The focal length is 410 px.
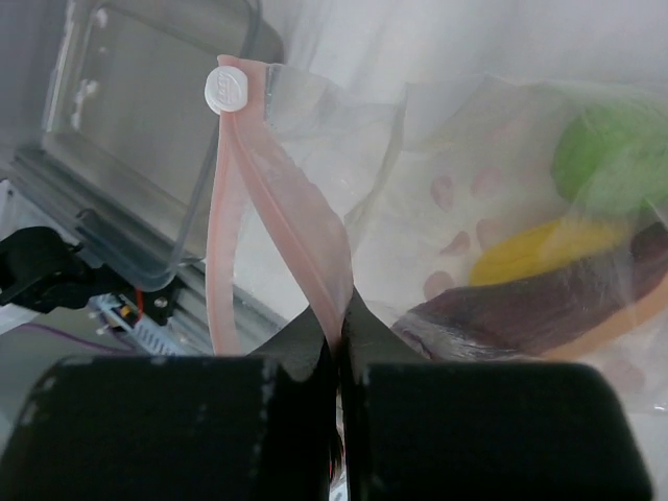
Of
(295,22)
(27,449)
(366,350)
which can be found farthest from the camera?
(295,22)

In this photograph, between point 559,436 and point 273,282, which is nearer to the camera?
point 559,436

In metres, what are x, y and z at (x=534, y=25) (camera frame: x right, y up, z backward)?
(0.154, 0.161, -0.299)

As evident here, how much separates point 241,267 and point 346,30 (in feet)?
0.85

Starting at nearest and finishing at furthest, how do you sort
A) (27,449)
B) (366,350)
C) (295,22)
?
(27,449)
(366,350)
(295,22)

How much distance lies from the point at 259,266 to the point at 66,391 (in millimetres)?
397

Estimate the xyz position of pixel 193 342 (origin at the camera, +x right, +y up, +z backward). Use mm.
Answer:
(-163, -121, -465)

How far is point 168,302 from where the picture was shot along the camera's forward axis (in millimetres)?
469

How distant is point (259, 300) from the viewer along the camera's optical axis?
1.409ft

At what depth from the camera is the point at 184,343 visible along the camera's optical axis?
18.57 inches

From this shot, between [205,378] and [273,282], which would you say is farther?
[273,282]

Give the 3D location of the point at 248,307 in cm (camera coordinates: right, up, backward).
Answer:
(-9.2, -7.3, -43.4)

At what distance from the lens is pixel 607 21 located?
0.28 m

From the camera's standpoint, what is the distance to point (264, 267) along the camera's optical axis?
1.404 feet

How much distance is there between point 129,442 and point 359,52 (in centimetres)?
37.5

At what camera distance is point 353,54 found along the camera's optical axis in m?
0.36

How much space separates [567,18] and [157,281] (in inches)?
17.39

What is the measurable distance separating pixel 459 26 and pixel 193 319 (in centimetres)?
40.2

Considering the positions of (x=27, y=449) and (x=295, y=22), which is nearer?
(x=27, y=449)

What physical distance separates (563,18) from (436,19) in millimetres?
95

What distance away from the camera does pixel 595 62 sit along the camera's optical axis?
0.921ft

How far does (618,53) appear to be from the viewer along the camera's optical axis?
275 mm

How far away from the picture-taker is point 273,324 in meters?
0.42
